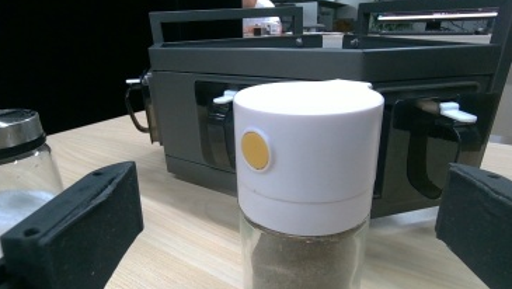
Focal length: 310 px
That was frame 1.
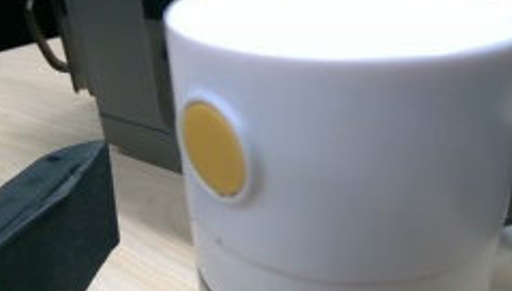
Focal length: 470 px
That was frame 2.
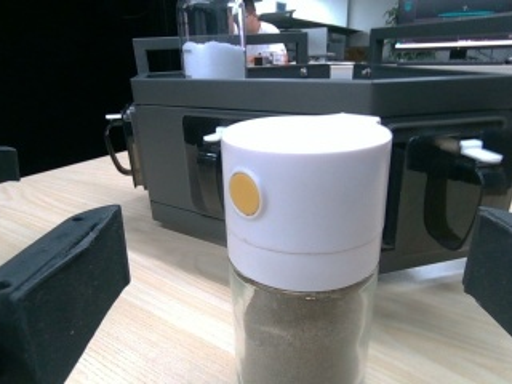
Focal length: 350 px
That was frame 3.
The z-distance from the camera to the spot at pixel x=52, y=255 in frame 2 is 3.0 in.
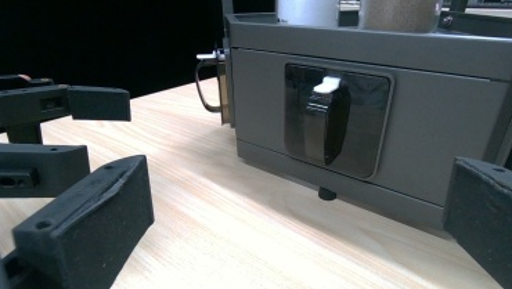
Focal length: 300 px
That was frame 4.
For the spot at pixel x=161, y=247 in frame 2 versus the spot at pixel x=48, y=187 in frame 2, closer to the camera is the spot at pixel x=48, y=187 in frame 2.
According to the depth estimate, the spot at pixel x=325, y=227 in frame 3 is 4.6 in from the camera.
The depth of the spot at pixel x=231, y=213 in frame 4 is 10.1 in.
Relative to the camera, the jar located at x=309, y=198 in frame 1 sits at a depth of 4.7 in.
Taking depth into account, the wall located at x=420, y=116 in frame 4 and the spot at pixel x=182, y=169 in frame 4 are 9.1 in apart.
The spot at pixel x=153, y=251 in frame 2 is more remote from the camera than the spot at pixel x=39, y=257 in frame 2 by 7.7 in.
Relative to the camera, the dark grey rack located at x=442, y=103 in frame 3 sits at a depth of 8.8 in.
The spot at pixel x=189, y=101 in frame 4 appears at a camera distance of 20.6 in.
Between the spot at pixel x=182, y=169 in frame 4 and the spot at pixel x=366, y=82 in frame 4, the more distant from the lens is the spot at pixel x=182, y=169 in frame 4.
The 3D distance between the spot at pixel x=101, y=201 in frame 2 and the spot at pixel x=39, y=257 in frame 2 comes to 0.8 in.
